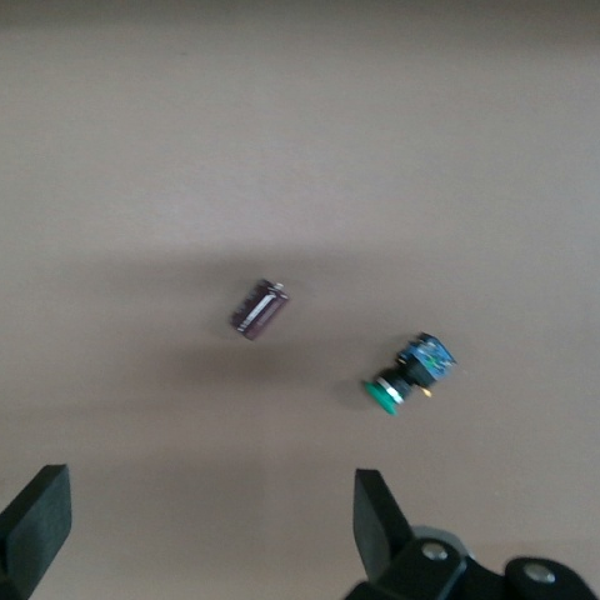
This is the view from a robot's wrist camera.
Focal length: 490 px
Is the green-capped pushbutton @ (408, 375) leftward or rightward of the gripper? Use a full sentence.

Horizontally, the green-capped pushbutton @ (408, 375) is offset from the gripper to the right.

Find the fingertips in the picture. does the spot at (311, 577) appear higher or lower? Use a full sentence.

In the picture, the spot at (311, 577) appears lower than the fingertips.

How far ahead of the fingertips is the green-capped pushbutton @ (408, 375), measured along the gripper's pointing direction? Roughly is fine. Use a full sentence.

Looking down the gripper's axis, the fingertips are behind the green-capped pushbutton @ (408, 375) by 28 centimetres.

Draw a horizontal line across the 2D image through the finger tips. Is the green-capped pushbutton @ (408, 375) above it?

Yes.

